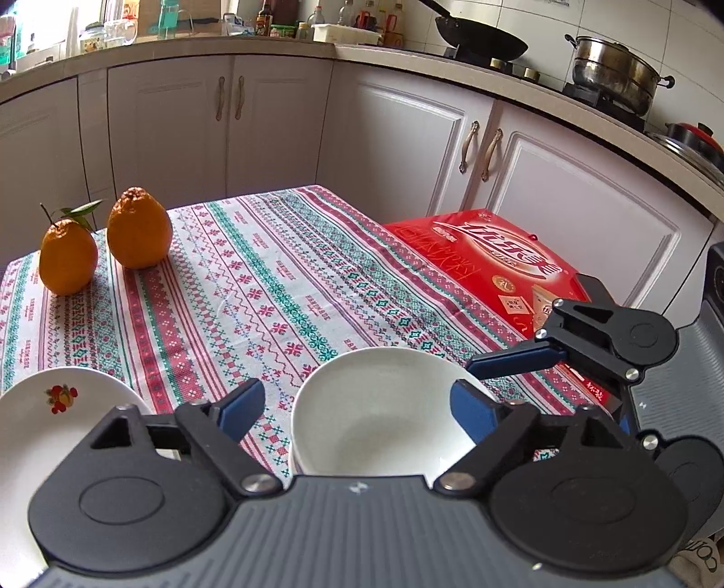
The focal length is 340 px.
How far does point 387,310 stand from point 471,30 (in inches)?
36.43

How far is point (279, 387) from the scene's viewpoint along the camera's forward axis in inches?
10.32

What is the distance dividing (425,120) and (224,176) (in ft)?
2.155

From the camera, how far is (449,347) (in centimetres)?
33.3

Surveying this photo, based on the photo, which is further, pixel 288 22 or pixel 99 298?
pixel 288 22

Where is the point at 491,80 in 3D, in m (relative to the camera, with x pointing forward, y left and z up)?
(0.596, -0.301, 0.505)

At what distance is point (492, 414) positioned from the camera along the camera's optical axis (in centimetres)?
10.9

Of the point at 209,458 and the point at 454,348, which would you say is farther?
the point at 454,348

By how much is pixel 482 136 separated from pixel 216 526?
2.842 ft

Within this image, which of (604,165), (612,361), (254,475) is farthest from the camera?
(604,165)

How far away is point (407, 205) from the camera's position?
97.9 centimetres

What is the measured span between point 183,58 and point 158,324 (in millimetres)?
839

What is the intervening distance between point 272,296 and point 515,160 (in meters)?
0.668

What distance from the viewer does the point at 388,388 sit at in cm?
18.8

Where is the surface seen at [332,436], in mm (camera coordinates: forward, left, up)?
(163, 13, -67)

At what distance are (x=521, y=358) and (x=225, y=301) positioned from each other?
27.5 cm

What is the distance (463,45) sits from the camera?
76.0cm

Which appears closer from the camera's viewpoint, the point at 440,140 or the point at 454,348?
the point at 454,348

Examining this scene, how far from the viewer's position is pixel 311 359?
0.291m

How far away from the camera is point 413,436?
178 mm

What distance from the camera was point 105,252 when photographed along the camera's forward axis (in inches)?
13.47

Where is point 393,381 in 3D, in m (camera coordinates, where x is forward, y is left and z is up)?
(0.190, -0.020, -0.045)

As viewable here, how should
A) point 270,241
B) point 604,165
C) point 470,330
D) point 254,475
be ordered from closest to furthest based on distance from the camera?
point 254,475, point 470,330, point 270,241, point 604,165
